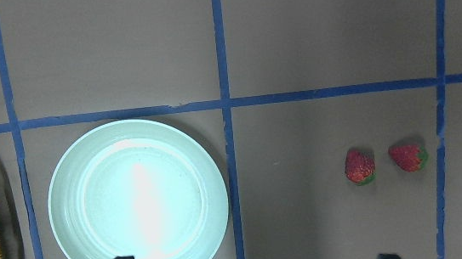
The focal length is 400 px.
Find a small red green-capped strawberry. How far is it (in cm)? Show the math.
Location: (358, 167)
Edges: (359, 151), (359, 185)
Apparent span = 185 - 151 = 34 px
Actual span ≈ 3.9 cm
Distance = focal length × actual span / apparent span = 400 × 3.9 / 34 = 45.9 cm
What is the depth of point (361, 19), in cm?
42.7
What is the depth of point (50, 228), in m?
0.467
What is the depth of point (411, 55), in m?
0.434
